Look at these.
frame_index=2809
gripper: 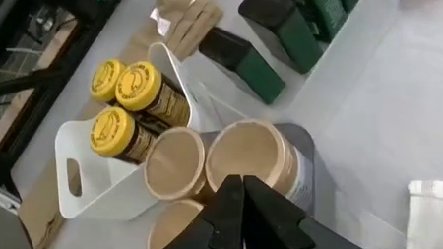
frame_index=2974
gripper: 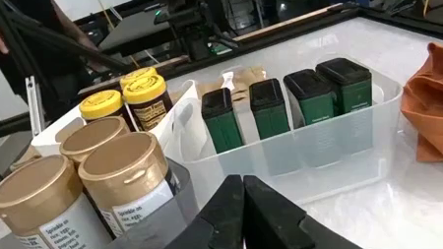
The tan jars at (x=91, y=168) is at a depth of 22.0 centimeters.
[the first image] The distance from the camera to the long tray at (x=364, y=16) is 26.4 centimeters.
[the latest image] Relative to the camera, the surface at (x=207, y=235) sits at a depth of 6.5 centimeters.
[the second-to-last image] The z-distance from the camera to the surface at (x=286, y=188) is 20.2 centimeters.
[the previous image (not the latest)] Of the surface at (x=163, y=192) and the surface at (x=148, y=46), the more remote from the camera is the surface at (x=148, y=46).
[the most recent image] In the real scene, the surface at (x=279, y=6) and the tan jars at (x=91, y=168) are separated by 348.1 centimeters, point to point.
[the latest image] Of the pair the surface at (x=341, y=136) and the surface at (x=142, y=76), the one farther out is the surface at (x=142, y=76).
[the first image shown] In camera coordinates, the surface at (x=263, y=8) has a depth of 29.3 centimeters.
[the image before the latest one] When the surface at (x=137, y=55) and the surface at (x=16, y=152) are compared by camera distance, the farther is the surface at (x=16, y=152).
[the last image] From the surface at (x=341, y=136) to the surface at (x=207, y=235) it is 21.3 centimeters.
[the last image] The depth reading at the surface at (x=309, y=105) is 28.8 centimeters.
